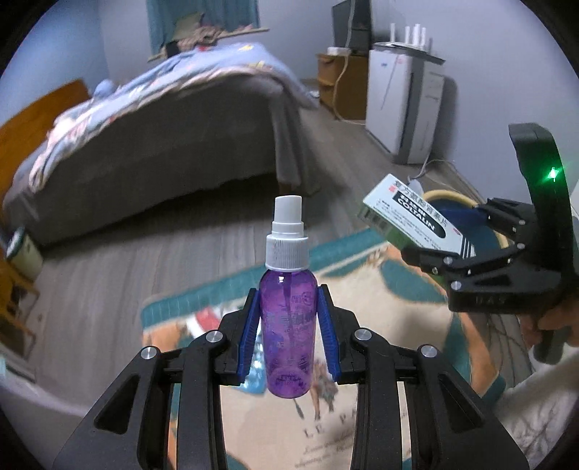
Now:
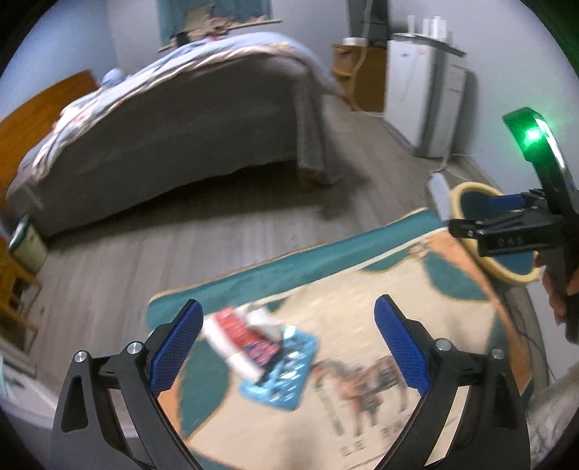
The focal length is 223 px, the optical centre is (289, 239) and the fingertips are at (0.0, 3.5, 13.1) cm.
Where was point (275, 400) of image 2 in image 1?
[246, 386]
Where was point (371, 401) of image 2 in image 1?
[329, 389]
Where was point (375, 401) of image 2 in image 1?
[332, 389]
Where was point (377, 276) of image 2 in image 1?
[337, 280]
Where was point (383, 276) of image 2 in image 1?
[341, 281]
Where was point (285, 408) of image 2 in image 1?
[254, 393]
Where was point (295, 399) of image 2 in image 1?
[263, 386]
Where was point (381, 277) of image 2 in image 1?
[340, 282]
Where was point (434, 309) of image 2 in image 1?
[389, 310]
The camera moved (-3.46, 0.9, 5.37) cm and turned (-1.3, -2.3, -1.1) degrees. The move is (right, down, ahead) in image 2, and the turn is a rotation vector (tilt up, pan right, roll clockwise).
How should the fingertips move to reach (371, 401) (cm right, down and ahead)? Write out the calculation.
Same point in image 1: (329, 389)
Lens distortion: too large to triangulate
Estimated depth ≈ 19.2 cm
Right of the camera ≈ 9.4 cm
Down from the camera ≈ 18.6 cm
From the fingertips = (right, down, depth) - fingertips = (9.4, 18.6, 19.2) - (0.0, 3.5, 13.1) = (9.4, 15.1, 6.1) cm
Between the fingers? no
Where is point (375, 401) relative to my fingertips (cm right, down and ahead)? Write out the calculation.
Same point in image 1: (332, 389)
Lens distortion: too large to triangulate
Estimated depth ≈ 19.1 cm
Right of the camera ≈ 9.8 cm
Down from the camera ≈ 18.5 cm
From the fingertips = (right, down, depth) - fingertips = (9.8, 18.5, 19.1) - (0.0, 3.5, 13.1) = (9.8, 15.0, 6.0) cm
Between the fingers? no
